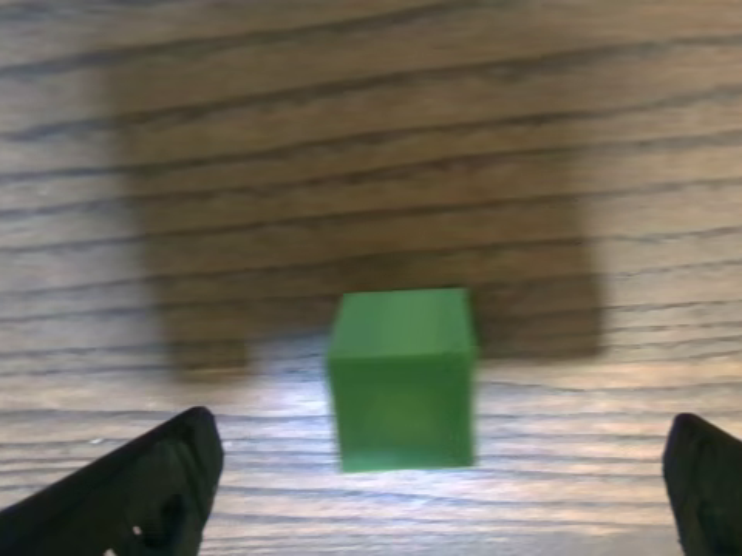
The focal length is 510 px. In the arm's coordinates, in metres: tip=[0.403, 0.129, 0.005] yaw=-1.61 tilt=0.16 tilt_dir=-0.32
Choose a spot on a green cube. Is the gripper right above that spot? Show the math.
Green cube: pixel (399, 379)
Where the gripper would land: (441, 438)
Offset right in the picture ≈ -0.008 m
Offset up in the picture ≈ 0.017 m
Picture right, in the arm's axes = (cos(yaw), sin(yaw)) = (cos(-1.61), sin(-1.61)) = (-0.039, -0.999)
Picture up, in the arm's axes = (-sin(yaw), cos(yaw)) = (0.999, -0.039)
Move = offset right × picture right + offset up × picture up = -0.008 × (-0.039, -0.999) + 0.017 × (0.999, -0.039) = (0.017, 0.007) m
Goal = tip + move = (0.403, 0.129) + (0.017, 0.007) = (0.420, 0.136) m
Distance to move = √(0.017² + 0.007²) = 0.018 m
Lined up (within 0.02 m)? 0.018 < 0.02, so yes
